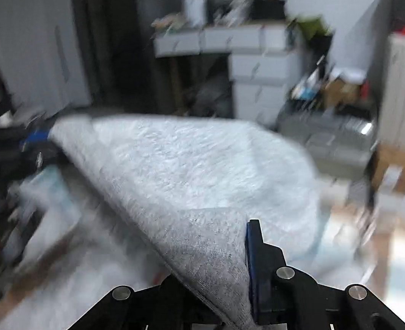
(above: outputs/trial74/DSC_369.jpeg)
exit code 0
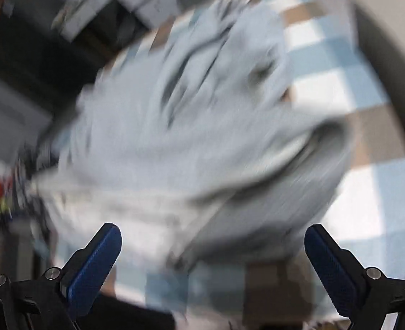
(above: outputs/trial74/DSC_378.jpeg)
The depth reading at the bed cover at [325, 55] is 0.2 m.
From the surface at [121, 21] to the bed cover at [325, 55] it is 1.8 m.
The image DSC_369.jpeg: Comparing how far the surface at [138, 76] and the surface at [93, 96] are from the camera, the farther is the surface at [93, 96].
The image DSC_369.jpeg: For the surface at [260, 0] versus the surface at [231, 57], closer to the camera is the surface at [260, 0].
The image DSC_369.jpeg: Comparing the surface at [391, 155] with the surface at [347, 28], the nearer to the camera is the surface at [391, 155].
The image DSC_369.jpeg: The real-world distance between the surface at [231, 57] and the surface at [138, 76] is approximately 0.8 m.
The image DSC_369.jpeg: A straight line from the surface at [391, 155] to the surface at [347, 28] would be 0.9 m long.
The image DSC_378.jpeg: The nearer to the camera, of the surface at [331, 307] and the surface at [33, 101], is the surface at [331, 307].
